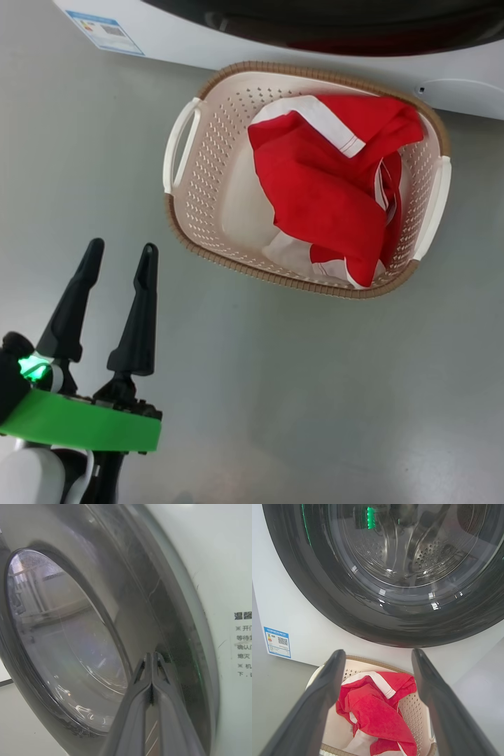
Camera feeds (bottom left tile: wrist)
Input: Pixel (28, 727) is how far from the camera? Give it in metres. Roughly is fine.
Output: 0.90 m.
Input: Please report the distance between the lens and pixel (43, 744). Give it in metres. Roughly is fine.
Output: 0.76 m.
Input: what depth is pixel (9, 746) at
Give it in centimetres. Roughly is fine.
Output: 81 cm.
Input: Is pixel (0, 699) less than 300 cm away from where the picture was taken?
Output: Yep.
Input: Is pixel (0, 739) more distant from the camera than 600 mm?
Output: Yep.
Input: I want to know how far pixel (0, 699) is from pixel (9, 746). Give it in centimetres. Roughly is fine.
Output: 54 cm.
